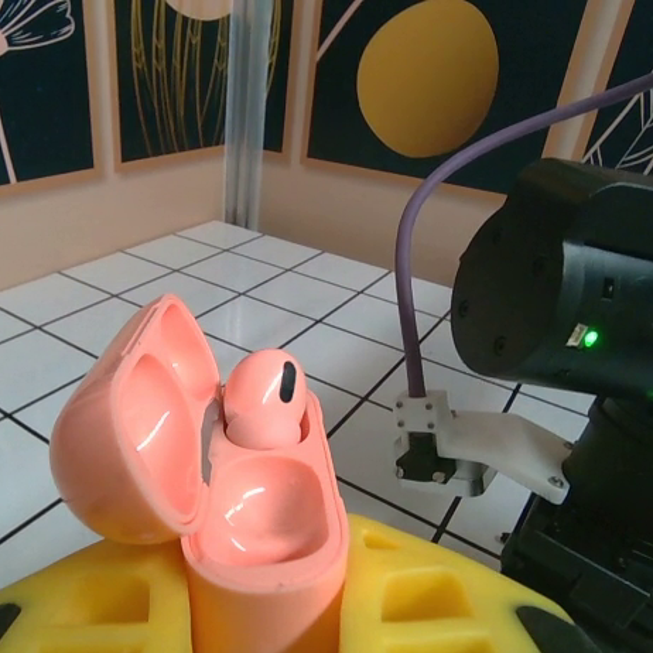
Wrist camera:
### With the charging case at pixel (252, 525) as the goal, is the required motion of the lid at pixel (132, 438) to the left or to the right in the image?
Right.

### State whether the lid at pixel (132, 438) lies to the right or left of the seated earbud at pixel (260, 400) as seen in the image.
Left.

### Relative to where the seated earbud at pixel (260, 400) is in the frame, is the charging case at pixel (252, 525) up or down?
Down.

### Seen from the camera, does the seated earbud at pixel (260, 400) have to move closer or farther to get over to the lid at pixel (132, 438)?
Closer.

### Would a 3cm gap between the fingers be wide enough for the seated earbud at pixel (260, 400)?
Yes.

